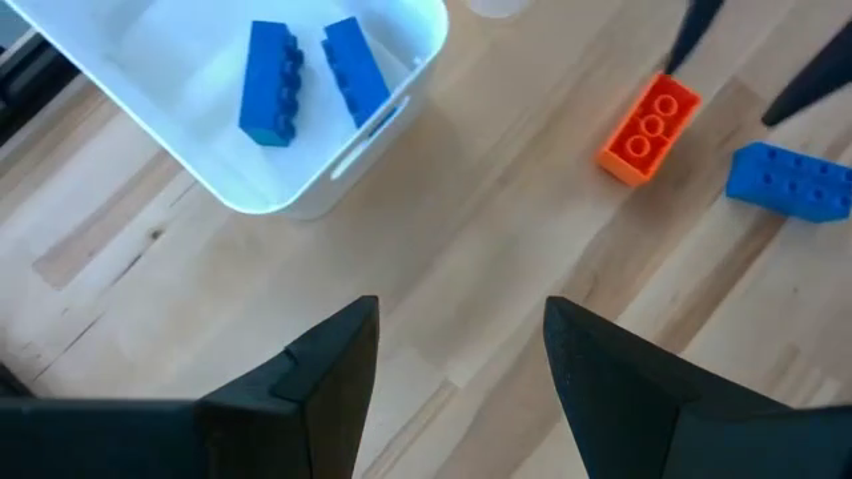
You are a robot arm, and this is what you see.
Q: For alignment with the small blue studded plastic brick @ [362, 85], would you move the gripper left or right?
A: left
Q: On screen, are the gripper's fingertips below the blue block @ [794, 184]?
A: yes
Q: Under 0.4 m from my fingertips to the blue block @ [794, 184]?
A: yes
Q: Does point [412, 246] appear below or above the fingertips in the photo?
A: above
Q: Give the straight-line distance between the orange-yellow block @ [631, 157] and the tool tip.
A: 7.9 in
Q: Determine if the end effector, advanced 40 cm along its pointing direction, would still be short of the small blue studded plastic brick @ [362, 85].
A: no
